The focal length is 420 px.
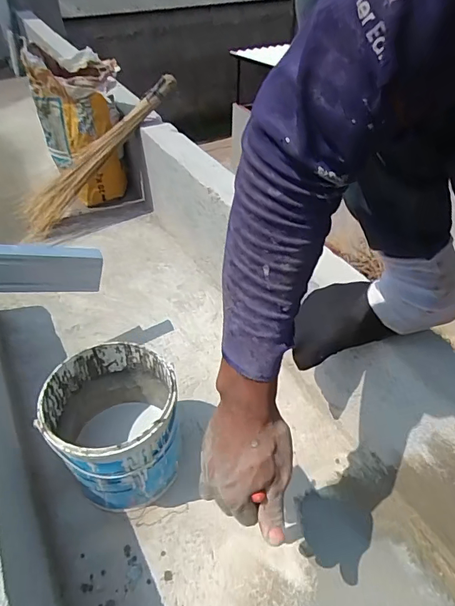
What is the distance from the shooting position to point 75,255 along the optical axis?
0.72 meters

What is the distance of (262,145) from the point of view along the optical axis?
284 mm

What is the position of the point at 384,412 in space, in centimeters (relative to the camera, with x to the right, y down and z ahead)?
(23.1, 16.1, 61.8)

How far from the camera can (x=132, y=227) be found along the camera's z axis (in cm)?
116.7

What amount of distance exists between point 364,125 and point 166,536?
598 millimetres

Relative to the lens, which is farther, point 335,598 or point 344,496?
point 344,496

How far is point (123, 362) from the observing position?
2.180 ft

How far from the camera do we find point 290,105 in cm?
26.8

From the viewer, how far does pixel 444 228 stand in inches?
18.12

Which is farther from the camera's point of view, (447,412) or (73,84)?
(73,84)

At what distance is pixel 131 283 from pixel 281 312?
70.8 centimetres

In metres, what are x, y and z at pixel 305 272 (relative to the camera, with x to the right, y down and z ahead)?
(0.062, -0.024, 0.334)

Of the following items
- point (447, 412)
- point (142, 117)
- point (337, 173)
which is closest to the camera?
point (337, 173)

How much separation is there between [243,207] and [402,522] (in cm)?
56.1

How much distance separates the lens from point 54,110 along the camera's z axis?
1.07 m

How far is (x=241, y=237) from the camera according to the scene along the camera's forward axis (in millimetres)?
321

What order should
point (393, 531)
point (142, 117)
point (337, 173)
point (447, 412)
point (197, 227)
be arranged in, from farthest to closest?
point (142, 117), point (197, 227), point (393, 531), point (447, 412), point (337, 173)

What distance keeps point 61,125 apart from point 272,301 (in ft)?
3.26

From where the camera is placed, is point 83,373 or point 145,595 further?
point 83,373

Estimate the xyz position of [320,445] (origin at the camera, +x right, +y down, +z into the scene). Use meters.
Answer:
(0.160, 0.243, 0.720)

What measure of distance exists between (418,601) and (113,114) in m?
1.19

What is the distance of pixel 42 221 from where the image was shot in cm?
106.5

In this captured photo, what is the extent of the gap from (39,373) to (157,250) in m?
0.43
